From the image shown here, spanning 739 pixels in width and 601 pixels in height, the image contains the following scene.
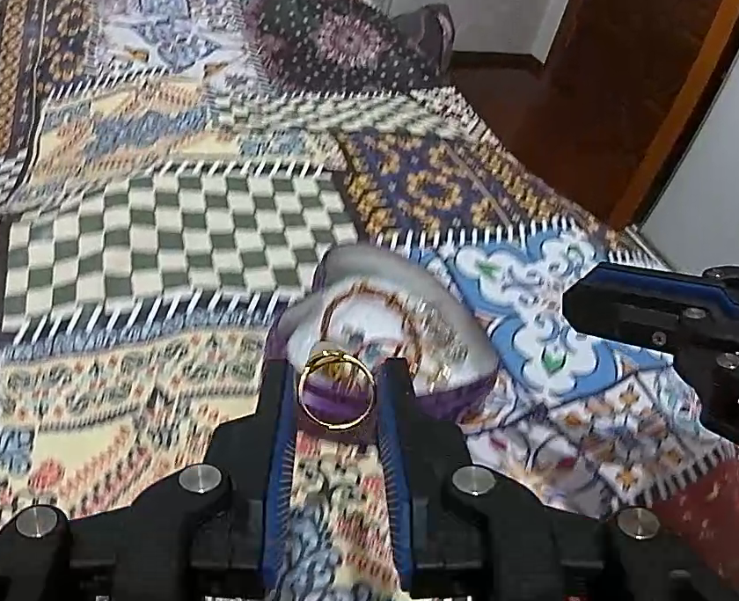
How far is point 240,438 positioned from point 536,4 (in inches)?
92.82

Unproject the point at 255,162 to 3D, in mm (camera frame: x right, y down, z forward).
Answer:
(-74, -89, 337)

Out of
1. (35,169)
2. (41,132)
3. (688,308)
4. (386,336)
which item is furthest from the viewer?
(41,132)

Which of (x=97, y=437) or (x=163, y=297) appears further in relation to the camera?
(x=163, y=297)

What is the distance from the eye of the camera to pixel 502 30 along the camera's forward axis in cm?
198.7

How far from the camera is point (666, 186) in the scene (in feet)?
3.91

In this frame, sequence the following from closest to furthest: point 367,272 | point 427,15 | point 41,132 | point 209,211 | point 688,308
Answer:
point 688,308 < point 367,272 < point 209,211 < point 41,132 < point 427,15

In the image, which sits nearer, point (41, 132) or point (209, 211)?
point (209, 211)

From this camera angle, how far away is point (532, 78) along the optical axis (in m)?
2.14

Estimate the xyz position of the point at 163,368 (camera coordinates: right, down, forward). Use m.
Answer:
(-0.090, 0.031, 0.225)

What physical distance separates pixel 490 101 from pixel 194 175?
1.84 metres

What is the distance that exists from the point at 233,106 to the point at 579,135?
5.944ft

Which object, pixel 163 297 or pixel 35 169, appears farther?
pixel 35 169

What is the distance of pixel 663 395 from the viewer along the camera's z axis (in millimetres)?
268

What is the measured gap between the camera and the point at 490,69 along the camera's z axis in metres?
2.09

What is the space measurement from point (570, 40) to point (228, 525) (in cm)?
232.9

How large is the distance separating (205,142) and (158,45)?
0.29 meters

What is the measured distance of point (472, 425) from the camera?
24.6 cm

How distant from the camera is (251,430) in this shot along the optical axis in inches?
3.67

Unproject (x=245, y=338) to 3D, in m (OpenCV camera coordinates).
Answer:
(-0.057, 0.018, 0.248)

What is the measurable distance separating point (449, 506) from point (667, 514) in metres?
0.18

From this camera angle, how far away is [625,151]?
183.4cm

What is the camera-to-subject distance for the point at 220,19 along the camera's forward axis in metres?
0.63
